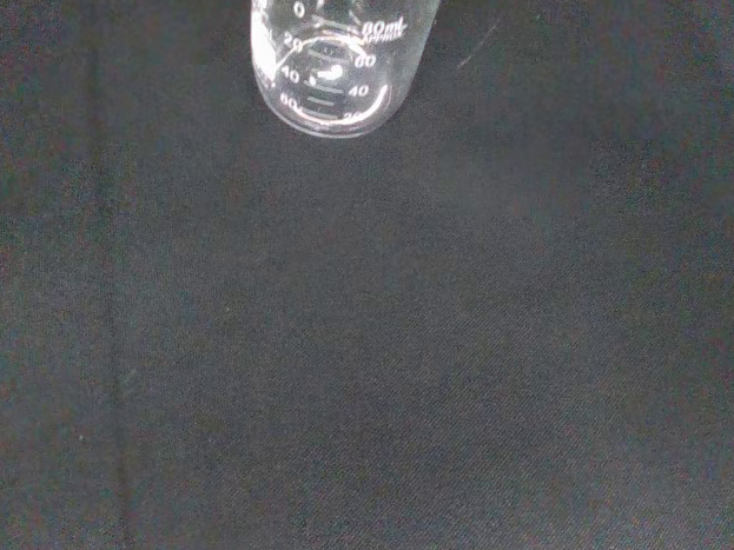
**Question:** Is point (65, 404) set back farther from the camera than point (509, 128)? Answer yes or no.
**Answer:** no

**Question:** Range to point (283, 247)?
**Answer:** 8.3 inches

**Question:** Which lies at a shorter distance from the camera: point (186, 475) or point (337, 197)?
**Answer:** point (186, 475)

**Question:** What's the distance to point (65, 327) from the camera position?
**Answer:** 7.6 inches

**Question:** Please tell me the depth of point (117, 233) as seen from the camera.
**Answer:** 8.1 inches

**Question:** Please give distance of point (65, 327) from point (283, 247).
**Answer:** 2.5 inches

